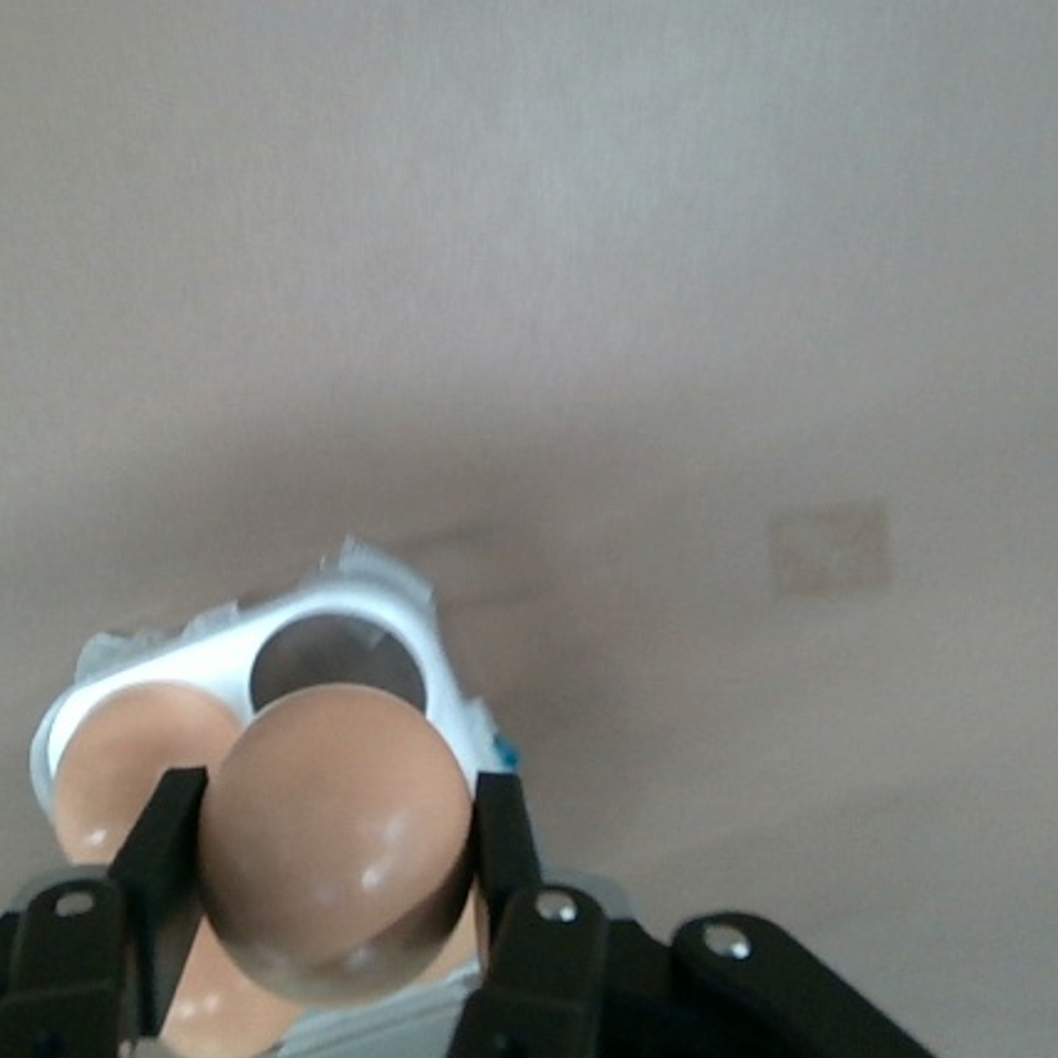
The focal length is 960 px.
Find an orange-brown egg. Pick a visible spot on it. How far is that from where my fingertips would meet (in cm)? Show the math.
Where the fingertips would meet: pixel (346, 826), depth: about 16.4 cm
Orange-brown egg: pixel (335, 813), depth: about 13.3 cm
Ahead = object depth - fingertip depth = 13.3 - 16.4 = -3.1 cm
Right of the fingertips: about 0.0 cm
Down from the fingertips: about -1.3 cm
Straight-line distance = sqrt(ahead^2 + right^2 + down^2) = sqrt((-3.1)^2 + 0.0^2 + (-1.3)^2) = 3.4 cm
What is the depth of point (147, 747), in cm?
20.5
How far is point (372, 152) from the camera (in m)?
0.233
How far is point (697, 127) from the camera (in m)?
0.229
